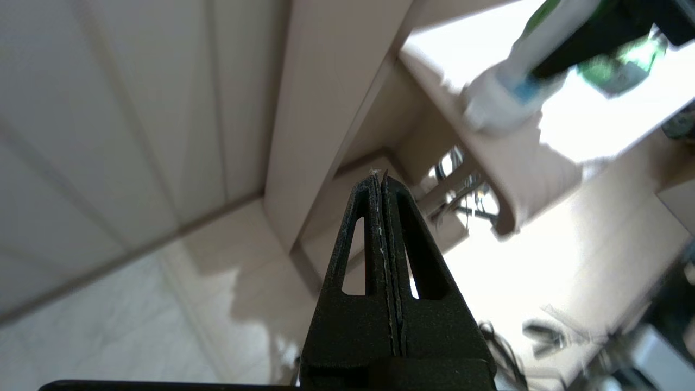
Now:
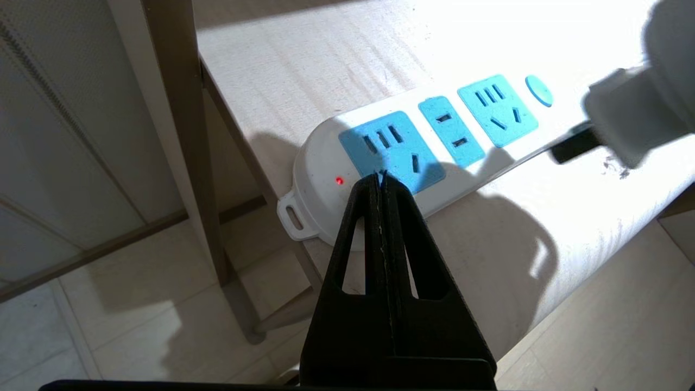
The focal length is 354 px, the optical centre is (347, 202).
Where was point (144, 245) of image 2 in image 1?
[223, 223]
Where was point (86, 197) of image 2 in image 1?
[201, 174]
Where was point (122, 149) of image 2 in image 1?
[235, 133]
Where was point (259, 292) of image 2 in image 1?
[319, 260]
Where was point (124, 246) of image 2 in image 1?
[208, 224]
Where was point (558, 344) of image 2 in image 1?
[573, 302]
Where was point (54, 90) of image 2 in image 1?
[215, 86]
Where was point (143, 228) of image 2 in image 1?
[225, 207]
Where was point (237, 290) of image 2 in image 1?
[301, 258]
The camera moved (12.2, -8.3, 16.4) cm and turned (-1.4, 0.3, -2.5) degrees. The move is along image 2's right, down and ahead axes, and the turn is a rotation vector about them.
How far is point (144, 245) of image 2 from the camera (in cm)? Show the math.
Match in image 1: (223, 223)
Lens distortion: small
Without the rotation = (223, 223) rotated by (1.4, -0.3, 2.5) degrees = (220, 209)
Shift in x = 220 - 144 = 76 px
Pixels from centre = 220 - 347 = -127 px
Depth = (focal length * move right - pixels from centre * move ahead) / shift = (354 * 12.2 - (-127) * 16.4) / 76 = (4318.8 - (-2082.8)) / 76 = 6401.6 / 76 = 84.2 cm
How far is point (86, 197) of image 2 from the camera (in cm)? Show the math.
Match in image 1: (201, 174)
Lens distortion: small
Without the rotation = (201, 174) rotated by (1.4, -0.3, 2.5) degrees = (200, 159)
Shift in x = 200 - 86 = 114 px
Pixels from centre = 200 - 347 = -147 px
Depth = (focal length * move right - pixels from centre * move ahead) / shift = (354 * 12.2 - (-147) * 16.4) / 114 = (4318.8 - (-2410.8)) / 114 = 6729.6 / 114 = 59.0 cm
